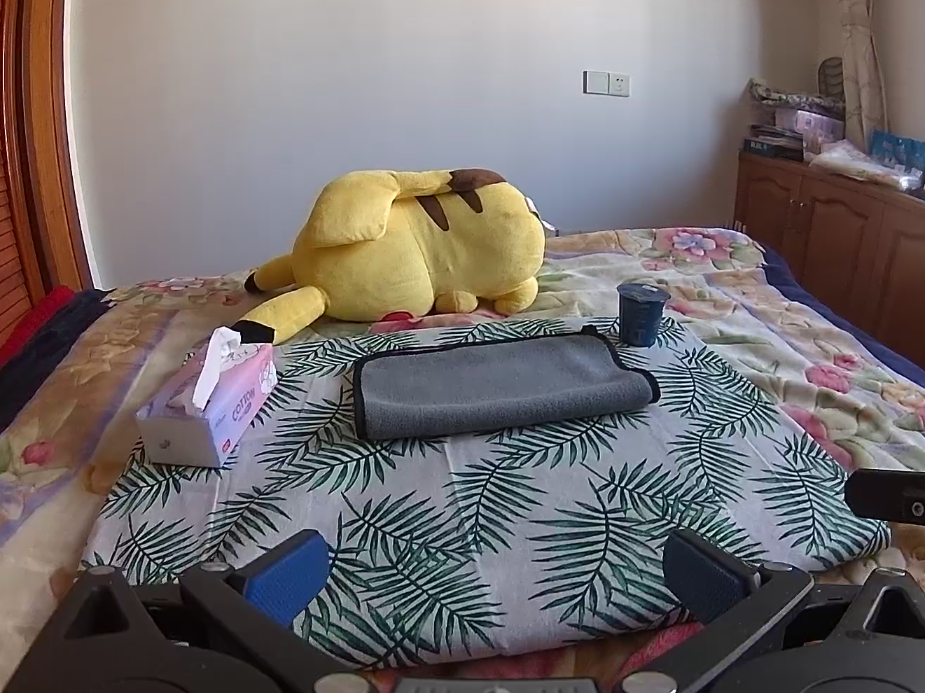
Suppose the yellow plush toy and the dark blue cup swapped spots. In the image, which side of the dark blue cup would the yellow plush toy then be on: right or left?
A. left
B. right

B.

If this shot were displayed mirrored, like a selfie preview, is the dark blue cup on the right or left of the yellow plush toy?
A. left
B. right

A.

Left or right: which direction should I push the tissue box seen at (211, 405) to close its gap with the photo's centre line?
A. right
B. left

A.

